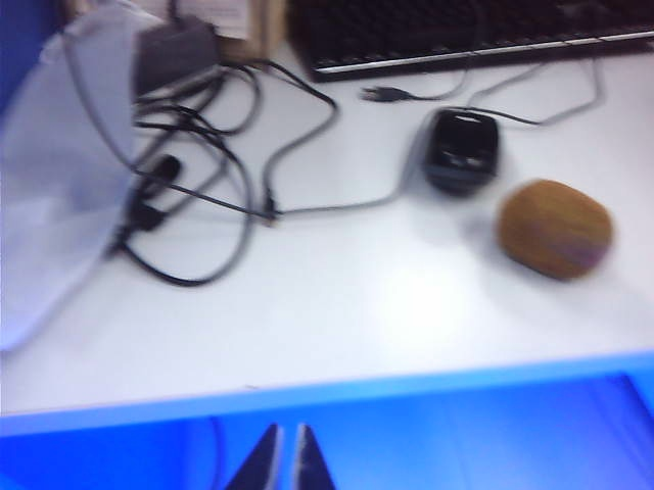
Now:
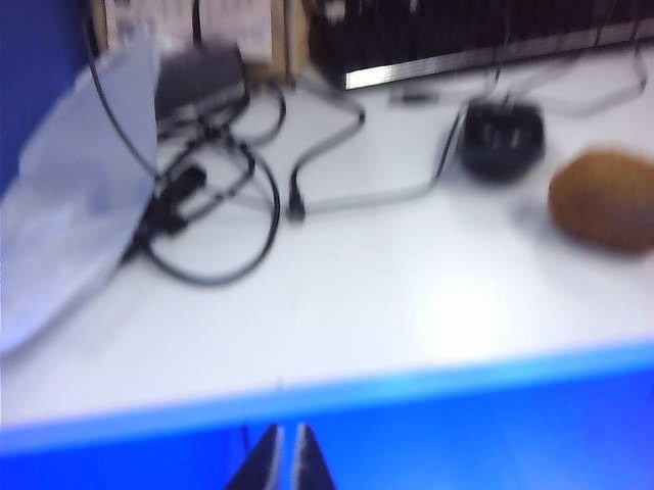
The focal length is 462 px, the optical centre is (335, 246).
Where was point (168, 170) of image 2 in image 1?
[143, 159]
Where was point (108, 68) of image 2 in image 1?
[80, 39]
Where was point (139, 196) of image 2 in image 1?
[119, 194]
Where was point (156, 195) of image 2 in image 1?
[134, 189]
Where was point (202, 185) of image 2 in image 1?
[178, 178]
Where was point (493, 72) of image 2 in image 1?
[461, 72]
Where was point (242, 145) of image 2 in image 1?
[217, 135]
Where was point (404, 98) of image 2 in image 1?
[376, 92]
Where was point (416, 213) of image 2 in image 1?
[380, 222]
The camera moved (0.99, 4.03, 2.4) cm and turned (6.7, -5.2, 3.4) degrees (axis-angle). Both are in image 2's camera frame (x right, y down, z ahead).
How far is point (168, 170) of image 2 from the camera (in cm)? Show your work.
Match in image 1: (143, 159)
Lens distortion: small
Without the rotation = (143, 159) rotated by (-6.7, 5.2, -3.4) degrees = (190, 226)
Shift in y = 226 - 170 = 56 px
Pixels from centre = 226 - 246 = -20 px
Depth = (focal length * move down - pixels from centre * move ahead) / shift = (462 * 4.03 - (-20) * 2.4) / 56 = (1861.86 - (-48)) / 56 = 1909.86 / 56 = 34.1 cm
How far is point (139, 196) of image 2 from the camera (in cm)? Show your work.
Match in image 1: (119, 194)
Lens distortion: small
Without the rotation = (119, 194) rotated by (-6.7, 5.2, -3.4) degrees = (168, 260)
Shift in y = 260 - 196 = 64 px
Pixels from centre = 260 - 246 = 14 px
Depth = (focal length * move down - pixels from centre * move ahead) / shift = (462 * 4.03 - 14 * 2.4) / 64 = (1861.86 - 33.6) / 64 = 1828.26 / 64 = 28.6 cm
